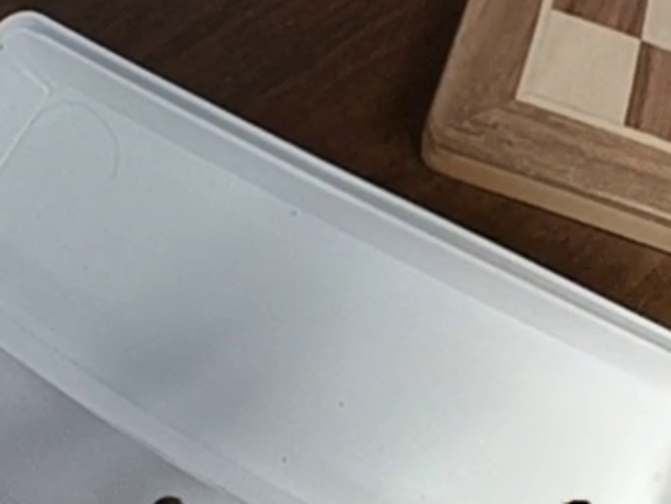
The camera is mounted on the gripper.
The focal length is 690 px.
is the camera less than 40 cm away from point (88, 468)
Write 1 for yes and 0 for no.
1

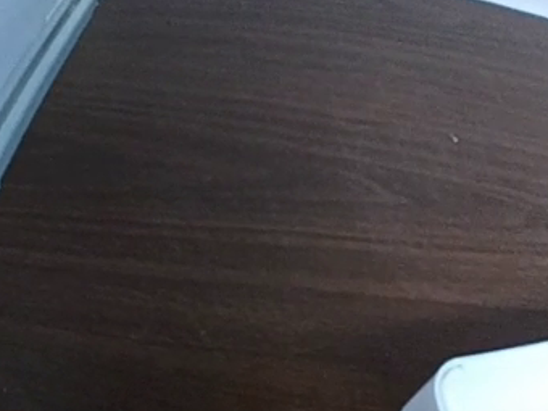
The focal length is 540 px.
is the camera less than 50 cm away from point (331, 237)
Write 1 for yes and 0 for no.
1

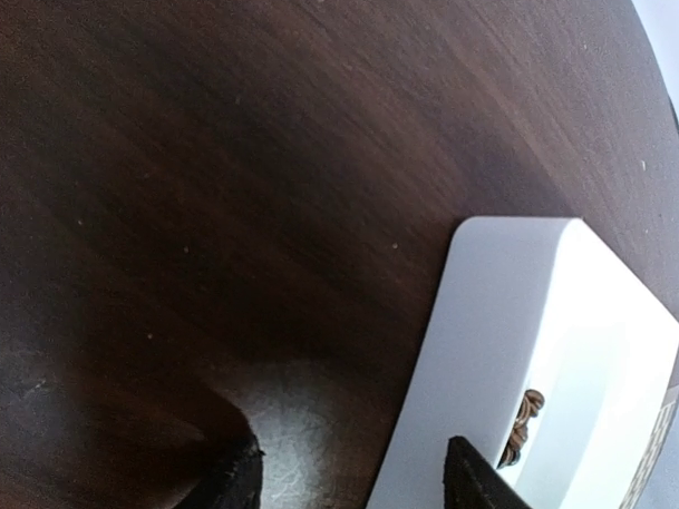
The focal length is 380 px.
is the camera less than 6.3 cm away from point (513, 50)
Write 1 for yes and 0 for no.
0

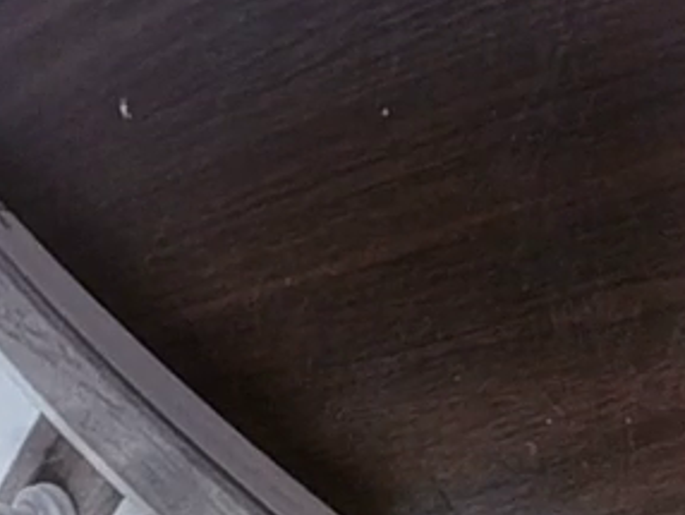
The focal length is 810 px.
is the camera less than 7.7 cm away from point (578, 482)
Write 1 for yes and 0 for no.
0

